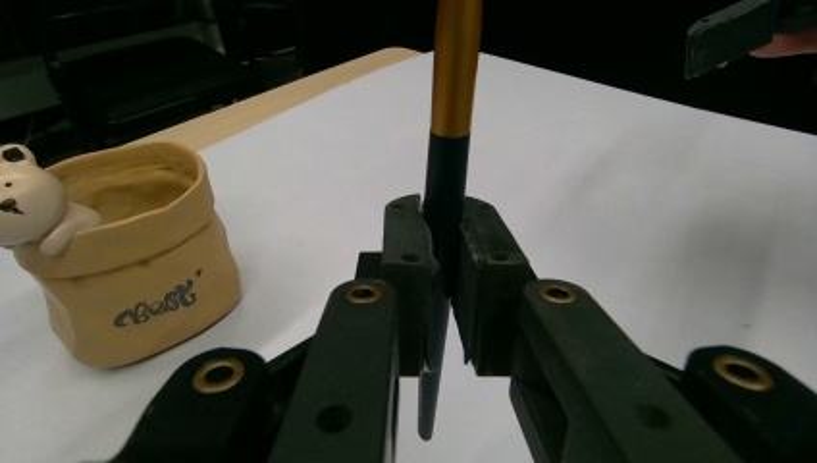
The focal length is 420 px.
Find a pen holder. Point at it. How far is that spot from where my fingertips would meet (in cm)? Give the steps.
Where the fingertips would meet: at (446, 255), depth ≈ 11.2 cm
Pen holder: at (139, 284), depth ≈ 17.1 cm
Forward = object depth - fingertip depth = 17.1 - 11.2 = 5.9 cm
Right of the fingertips ≈ -12.1 cm
Down from the fingertips ≈ 1.6 cm
Total distance = √(forward² + right² + down²) = √(5.9² + (-12.1)² + 1.6²) = 13.6 cm
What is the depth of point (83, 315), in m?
0.167
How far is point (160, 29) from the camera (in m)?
1.394
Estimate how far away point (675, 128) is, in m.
0.394
